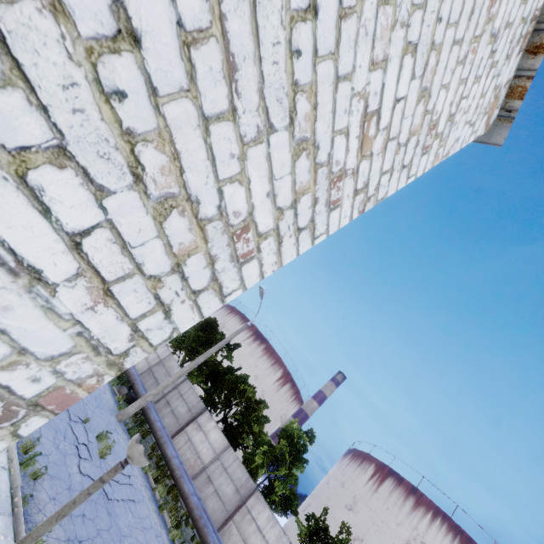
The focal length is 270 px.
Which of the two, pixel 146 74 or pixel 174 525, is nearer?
pixel 146 74

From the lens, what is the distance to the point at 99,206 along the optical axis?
1.59 m

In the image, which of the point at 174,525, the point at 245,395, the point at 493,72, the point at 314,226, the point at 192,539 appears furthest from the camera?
the point at 245,395

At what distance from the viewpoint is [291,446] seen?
62.2 ft

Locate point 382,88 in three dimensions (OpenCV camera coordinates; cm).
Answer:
(109, -182, 270)

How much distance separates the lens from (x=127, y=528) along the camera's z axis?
29.1 ft

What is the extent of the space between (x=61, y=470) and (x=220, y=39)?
10745 mm

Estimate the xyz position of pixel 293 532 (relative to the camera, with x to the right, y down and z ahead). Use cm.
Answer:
(548, 6591, 6881)

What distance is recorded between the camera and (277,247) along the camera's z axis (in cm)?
285

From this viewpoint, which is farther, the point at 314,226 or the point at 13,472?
the point at 13,472

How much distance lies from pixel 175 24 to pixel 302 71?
97 centimetres

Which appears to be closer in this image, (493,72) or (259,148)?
(259,148)

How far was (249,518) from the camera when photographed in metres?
14.5

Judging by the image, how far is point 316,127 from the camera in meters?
2.39

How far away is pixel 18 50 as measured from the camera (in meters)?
1.12

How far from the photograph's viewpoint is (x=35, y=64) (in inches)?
46.1

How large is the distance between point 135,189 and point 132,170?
12 cm

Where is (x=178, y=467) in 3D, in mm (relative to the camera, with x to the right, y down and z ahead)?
(-4845, 10107, 14031)

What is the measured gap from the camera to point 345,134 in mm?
2678

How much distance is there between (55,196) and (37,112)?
1.28 ft

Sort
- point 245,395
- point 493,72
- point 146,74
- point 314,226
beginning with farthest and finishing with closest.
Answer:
point 245,395 → point 493,72 → point 314,226 → point 146,74

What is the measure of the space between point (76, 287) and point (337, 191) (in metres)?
2.59

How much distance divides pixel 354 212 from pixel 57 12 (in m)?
3.10
